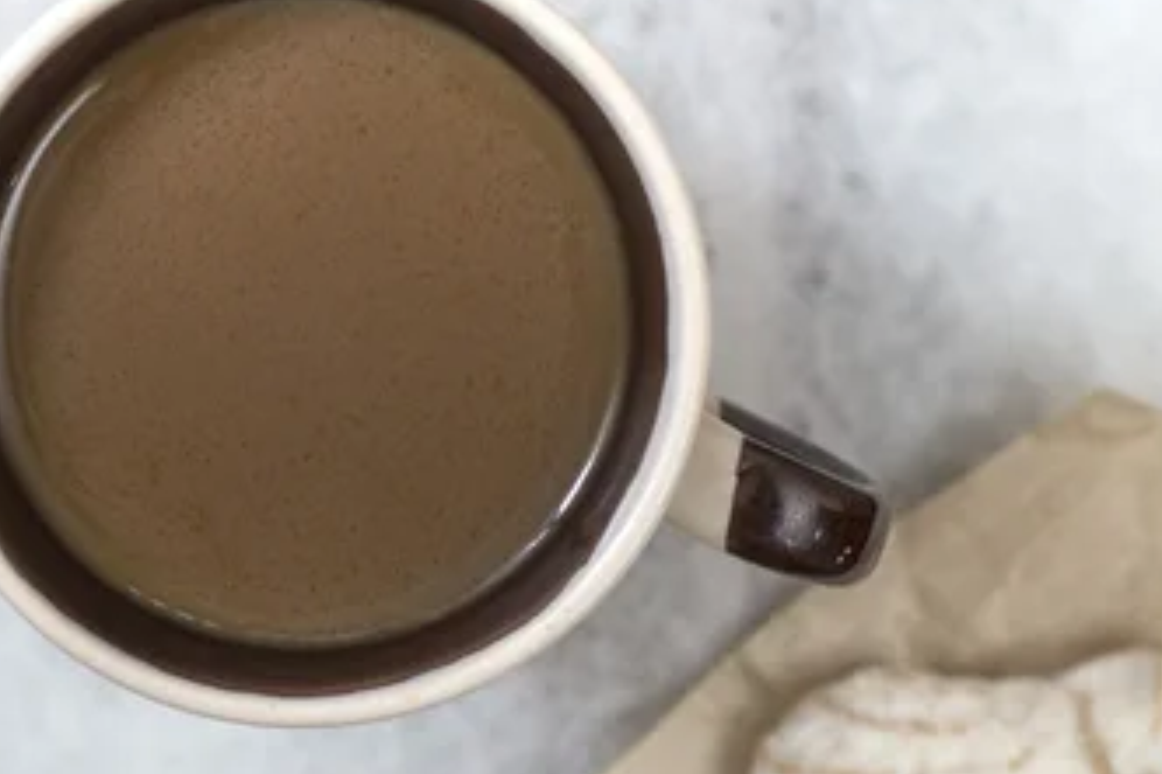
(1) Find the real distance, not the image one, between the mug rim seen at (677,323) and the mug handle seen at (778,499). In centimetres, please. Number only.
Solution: 2.2
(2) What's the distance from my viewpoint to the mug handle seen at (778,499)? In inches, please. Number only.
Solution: 13.9
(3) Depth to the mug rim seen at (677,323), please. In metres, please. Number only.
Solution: 0.351
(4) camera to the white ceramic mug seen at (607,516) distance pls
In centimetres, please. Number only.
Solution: 36.3
